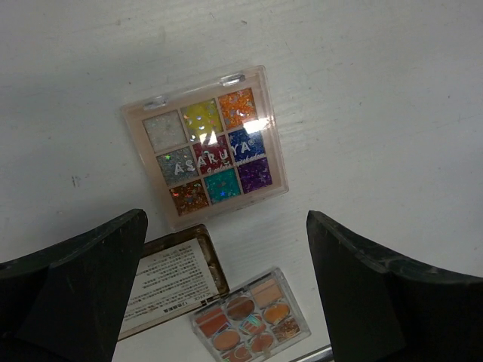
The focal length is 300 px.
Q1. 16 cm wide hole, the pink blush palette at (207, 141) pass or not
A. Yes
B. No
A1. A

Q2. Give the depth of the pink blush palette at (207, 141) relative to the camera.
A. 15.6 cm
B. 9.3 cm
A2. A

